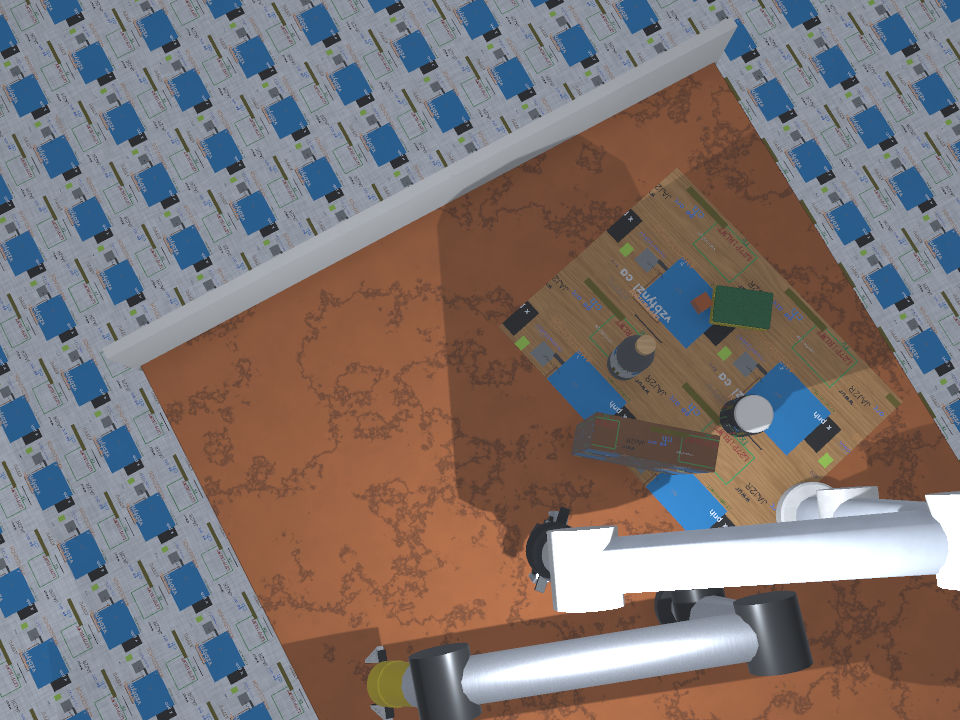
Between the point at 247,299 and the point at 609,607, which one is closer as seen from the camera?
the point at 609,607

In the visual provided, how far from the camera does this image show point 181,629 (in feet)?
7.841

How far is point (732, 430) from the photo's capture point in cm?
161.3

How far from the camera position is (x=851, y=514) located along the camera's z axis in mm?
1340

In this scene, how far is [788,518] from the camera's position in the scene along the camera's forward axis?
63.22 inches

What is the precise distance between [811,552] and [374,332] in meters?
0.897

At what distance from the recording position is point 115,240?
2528 mm

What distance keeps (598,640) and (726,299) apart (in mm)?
688

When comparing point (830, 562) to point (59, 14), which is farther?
point (59, 14)

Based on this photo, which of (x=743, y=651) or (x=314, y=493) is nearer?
(x=743, y=651)

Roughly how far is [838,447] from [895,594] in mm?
269

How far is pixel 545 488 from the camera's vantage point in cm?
164.8

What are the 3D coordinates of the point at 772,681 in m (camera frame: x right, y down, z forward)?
(0.502, 0.552, 1.604)

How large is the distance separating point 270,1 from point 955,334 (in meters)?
2.083

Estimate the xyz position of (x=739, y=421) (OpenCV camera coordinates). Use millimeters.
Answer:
(433, 103, 1559)

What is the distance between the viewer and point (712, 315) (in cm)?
166.8

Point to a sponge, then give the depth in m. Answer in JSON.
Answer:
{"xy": [741, 308], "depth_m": 1.661}

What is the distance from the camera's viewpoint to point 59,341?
249.1 cm

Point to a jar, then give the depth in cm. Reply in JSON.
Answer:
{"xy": [746, 415], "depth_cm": 156.0}
